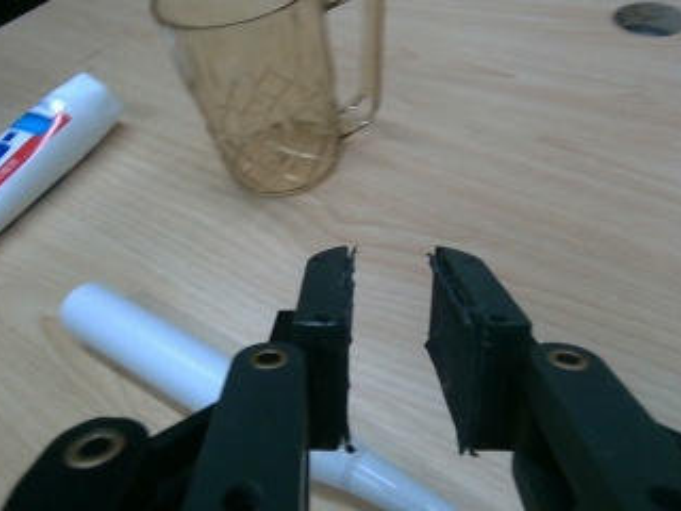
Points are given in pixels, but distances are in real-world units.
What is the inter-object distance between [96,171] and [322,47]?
0.178m

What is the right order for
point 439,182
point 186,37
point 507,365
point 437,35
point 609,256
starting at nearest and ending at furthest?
point 507,365 → point 186,37 → point 609,256 → point 439,182 → point 437,35

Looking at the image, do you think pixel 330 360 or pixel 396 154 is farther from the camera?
pixel 396 154

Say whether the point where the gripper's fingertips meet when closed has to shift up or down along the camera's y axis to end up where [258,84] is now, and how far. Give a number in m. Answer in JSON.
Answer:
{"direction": "up", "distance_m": 0.083}

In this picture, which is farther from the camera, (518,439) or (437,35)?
(437,35)

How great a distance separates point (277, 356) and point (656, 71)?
32.9 cm

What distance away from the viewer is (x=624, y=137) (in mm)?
256

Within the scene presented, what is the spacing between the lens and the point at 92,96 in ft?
0.978

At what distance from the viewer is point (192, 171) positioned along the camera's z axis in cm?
28.9

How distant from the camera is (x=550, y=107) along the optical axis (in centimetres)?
28.0

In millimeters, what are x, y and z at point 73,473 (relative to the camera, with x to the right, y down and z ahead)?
(-30, 25, 53)

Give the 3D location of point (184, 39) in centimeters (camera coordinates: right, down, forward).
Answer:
(-6.4, -8.9, 19.1)

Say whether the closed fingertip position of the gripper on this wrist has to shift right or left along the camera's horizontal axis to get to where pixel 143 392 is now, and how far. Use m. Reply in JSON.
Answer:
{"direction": "left", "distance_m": 0.097}

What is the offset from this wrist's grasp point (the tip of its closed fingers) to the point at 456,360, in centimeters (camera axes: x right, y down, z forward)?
(1.0, 1.3, -2.7)

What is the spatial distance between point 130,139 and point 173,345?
187 millimetres

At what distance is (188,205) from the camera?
0.271m

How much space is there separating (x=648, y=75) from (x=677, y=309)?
17.4 centimetres

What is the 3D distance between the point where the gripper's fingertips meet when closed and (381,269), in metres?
0.113

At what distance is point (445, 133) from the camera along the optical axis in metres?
0.279

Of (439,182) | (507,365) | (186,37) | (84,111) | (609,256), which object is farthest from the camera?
(84,111)

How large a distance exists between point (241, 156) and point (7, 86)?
28.4cm

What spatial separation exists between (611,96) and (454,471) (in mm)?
243

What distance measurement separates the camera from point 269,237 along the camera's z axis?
247mm

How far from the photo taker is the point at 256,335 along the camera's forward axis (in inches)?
8.37

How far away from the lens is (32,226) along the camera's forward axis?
0.279 meters

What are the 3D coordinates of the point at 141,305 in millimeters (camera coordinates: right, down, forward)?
(-99, 25, 232)

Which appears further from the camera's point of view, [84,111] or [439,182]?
[84,111]
